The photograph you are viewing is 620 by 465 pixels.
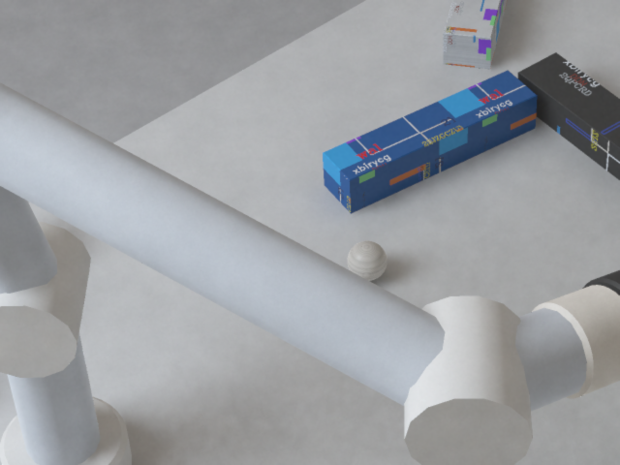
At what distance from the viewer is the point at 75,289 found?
121.8 cm

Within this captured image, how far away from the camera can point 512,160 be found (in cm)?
159.0

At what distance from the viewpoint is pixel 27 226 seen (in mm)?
1174

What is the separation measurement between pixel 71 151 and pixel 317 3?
1867 millimetres

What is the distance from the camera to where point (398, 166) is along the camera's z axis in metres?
1.54

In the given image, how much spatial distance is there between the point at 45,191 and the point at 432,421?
0.881ft

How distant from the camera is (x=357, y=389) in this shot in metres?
1.41

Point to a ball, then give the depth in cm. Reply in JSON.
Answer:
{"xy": [367, 260], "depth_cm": 146.9}

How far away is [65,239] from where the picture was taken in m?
1.24

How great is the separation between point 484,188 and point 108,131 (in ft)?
4.02

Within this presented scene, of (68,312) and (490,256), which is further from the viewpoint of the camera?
(490,256)

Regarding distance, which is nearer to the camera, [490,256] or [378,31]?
[490,256]

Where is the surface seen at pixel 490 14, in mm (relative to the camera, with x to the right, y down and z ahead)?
(170, -205, 1680)

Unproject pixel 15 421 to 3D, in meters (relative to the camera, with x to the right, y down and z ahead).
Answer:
(-0.223, 0.143, 1.355)

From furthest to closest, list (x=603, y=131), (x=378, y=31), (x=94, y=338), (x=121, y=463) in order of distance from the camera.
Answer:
(x=378, y=31) > (x=603, y=131) > (x=94, y=338) > (x=121, y=463)

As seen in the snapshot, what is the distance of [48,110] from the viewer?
108.7cm

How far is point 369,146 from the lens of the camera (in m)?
1.55

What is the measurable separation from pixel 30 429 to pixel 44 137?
306 mm
